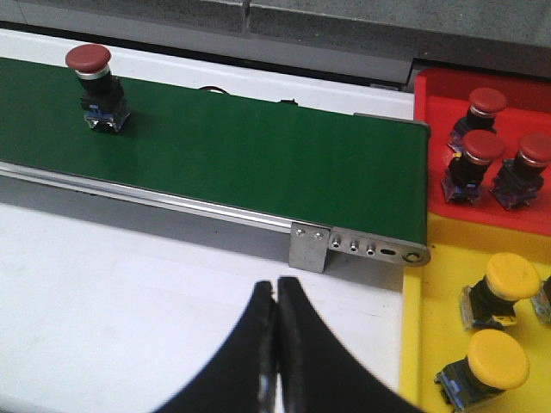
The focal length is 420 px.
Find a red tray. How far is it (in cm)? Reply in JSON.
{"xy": [442, 89], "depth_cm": 56.4}
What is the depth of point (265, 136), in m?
0.417
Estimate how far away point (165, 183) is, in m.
0.376
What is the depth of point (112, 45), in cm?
65.6
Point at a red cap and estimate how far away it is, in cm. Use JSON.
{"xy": [87, 58], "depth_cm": 36.6}
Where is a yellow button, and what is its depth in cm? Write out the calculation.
Position in the image: (498, 360)
Endpoints: (491, 385), (506, 333)
Size in pixels = sqrt((506 - 491)^2 + (385 - 333)^2) = 54 px
Real size: about 3.6 cm
Depth = focal length * real size / size in pixels = 420 * 3.6 / 54 = 28.0 cm
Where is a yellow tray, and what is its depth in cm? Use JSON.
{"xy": [435, 339], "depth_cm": 35.6}
